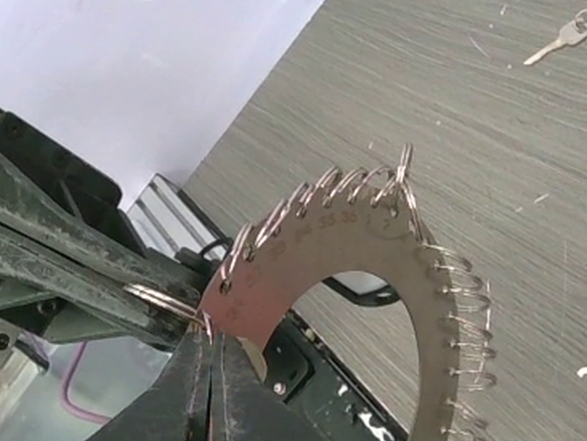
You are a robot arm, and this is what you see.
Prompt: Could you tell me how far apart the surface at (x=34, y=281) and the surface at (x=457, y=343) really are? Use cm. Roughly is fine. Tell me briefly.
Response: Just about 13 cm.

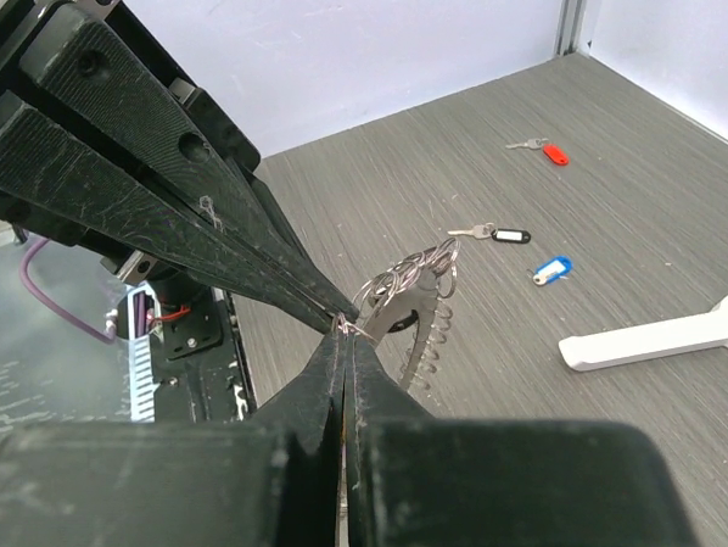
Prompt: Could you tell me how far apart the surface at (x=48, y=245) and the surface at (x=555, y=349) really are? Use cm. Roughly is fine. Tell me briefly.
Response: Just about 75 cm.

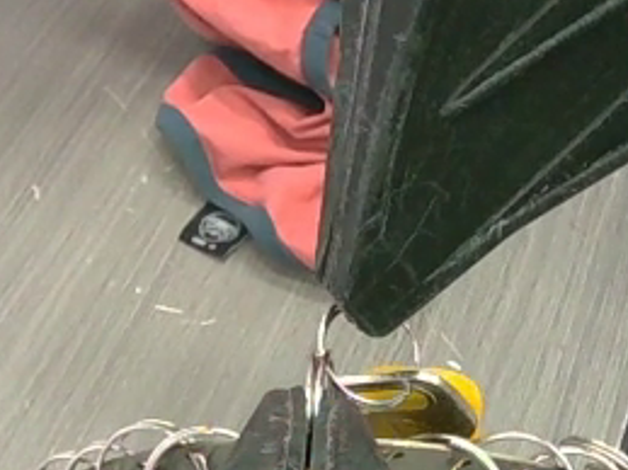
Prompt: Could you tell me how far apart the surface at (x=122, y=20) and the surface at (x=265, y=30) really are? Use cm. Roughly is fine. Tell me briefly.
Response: Just about 18 cm.

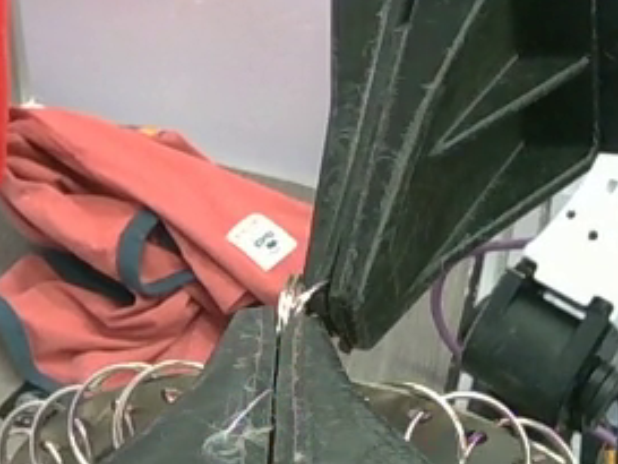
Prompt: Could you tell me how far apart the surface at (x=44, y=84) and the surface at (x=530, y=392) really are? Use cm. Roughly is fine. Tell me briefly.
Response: Just about 61 cm.

